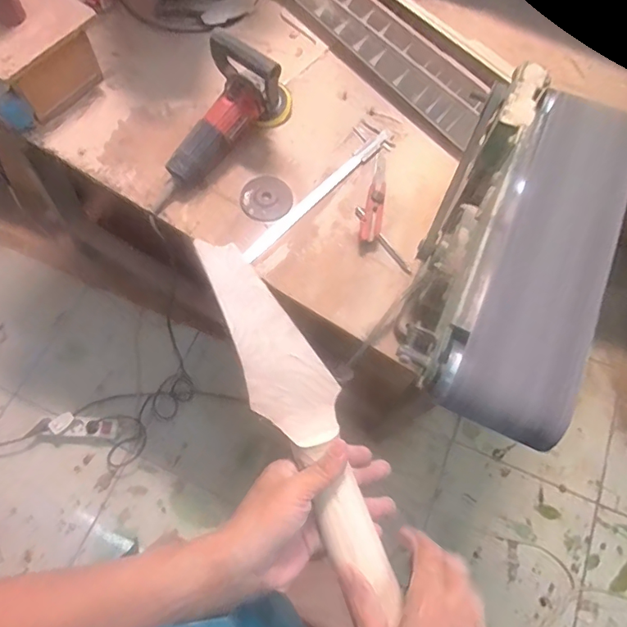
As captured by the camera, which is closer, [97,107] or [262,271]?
[262,271]

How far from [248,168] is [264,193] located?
0.06 metres

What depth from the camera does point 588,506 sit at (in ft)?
4.36

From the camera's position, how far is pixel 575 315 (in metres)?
0.47

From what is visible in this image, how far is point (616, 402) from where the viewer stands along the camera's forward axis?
1.42m

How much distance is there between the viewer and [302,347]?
430 mm

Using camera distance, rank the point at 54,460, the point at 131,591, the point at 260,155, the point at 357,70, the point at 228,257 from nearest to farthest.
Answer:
the point at 131,591 < the point at 228,257 < the point at 260,155 < the point at 357,70 < the point at 54,460

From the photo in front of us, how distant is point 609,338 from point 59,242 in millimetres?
1792

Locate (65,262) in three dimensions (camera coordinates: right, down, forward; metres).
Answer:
(-0.786, -0.162, 1.448)

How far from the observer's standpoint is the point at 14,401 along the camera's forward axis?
1303 millimetres

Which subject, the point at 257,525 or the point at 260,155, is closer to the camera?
the point at 257,525

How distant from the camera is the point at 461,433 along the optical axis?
137.0cm

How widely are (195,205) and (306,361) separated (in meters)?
0.47

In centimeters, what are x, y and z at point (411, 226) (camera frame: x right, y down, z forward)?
(15.6, -14.4, 80.6)

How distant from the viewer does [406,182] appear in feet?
2.74

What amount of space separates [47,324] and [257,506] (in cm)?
127.5

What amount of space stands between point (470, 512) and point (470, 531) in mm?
45

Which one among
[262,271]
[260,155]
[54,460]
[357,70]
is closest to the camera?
[262,271]

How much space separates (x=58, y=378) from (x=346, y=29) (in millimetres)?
1155

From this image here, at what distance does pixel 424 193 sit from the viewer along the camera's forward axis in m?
0.82

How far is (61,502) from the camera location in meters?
1.24

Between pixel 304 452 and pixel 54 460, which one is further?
pixel 54 460

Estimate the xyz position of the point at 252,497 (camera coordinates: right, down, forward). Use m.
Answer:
(-0.052, 0.149, 0.388)
